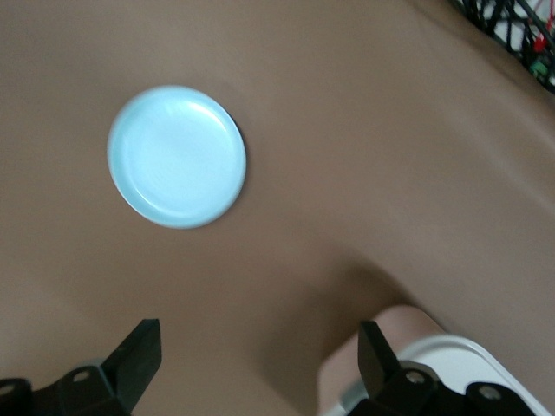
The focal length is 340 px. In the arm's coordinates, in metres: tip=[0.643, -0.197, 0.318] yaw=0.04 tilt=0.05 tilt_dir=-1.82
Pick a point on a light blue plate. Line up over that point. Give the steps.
Light blue plate: at (178, 158)
Where the gripper would land: (276, 225)
Gap right in the picture ≈ -0.132 m
Gap up in the picture ≈ 0.098 m
Picture right, in the arm's axes = (cos(yaw), sin(yaw)) = (cos(0.04), sin(0.04)) = (0.999, 0.040)
Picture up, in the arm's axes = (-sin(yaw), cos(yaw)) = (-0.040, 0.999)
Move = gap right · picture right + gap up · picture up = -0.132 · (0.999, 0.040) + 0.098 · (-0.040, 0.999) = (-0.136, 0.093) m
Goal = tip + move = (0.643, -0.197) + (-0.136, 0.093) = (0.507, -0.104) m
Distance to move = √((-0.136)² + 0.093²) = 0.165 m
Lined up already (within 0.02 m)? 0.165 ≥ 0.02, so no
